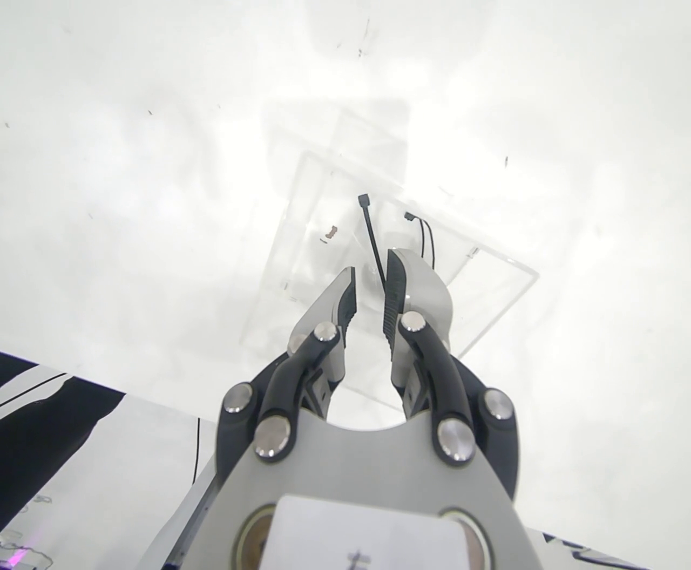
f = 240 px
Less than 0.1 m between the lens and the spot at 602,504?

No.

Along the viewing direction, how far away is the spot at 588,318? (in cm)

13.8 cm.

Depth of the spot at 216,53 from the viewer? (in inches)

4.0 in.

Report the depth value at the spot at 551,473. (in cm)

20.4 cm.

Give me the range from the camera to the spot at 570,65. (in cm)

9.3 cm.

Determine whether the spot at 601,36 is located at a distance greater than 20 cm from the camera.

No.

